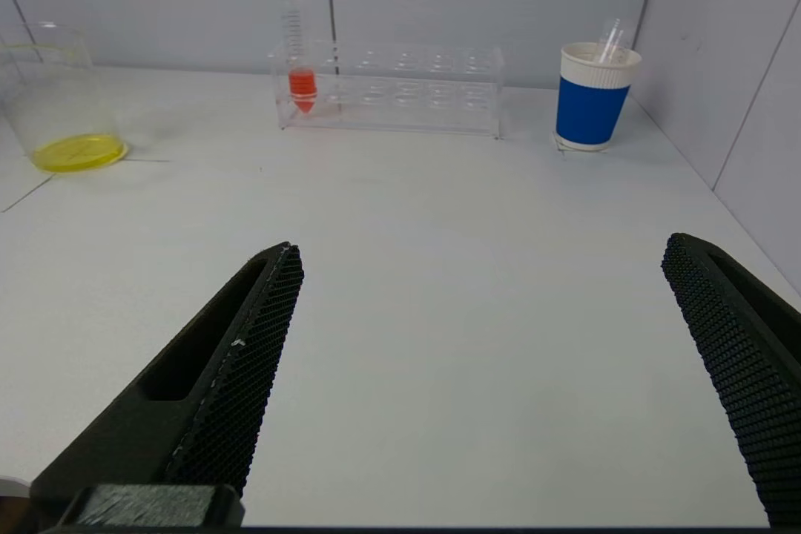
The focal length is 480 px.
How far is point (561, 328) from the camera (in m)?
0.300
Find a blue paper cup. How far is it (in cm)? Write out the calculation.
Pixel: (595, 84)
Edges: (593, 150), (600, 64)
Apparent size = √((600 − 593)² + (150 − 64)²) = 86 px
Real size ≈ 8.7 cm
Distance from the camera = focal length × real size / apparent size = 480 × 8.7 / 86 = 48.6 cm
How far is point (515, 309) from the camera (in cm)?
31.1
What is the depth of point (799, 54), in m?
0.350
